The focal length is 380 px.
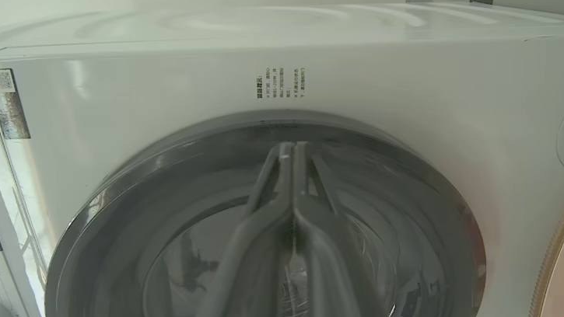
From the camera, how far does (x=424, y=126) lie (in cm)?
40.5

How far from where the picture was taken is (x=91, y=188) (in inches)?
16.08

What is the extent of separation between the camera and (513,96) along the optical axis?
0.40m

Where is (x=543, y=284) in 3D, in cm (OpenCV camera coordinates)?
(31.5, 15.3, 43.8)

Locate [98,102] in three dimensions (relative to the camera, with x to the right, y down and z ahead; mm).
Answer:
(-171, -52, 367)

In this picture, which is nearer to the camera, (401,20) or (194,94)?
(194,94)

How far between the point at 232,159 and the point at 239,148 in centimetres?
1.4

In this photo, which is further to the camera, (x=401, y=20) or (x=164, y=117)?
(x=401, y=20)

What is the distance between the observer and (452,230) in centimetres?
43.2

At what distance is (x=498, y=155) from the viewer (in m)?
0.43

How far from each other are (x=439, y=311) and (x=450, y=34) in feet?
1.14

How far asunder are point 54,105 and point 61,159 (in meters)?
0.06

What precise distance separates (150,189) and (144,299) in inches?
6.23

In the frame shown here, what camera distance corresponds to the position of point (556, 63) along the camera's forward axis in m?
0.39

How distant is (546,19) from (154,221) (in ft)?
1.83

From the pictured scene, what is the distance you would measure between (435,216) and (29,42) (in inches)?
18.67

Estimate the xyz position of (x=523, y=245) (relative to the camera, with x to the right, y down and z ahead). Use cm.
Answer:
(32.9, 11.8, 49.6)

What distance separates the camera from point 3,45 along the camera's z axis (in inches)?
15.66

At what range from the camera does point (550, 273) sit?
0.43 m

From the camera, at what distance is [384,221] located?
0.43m
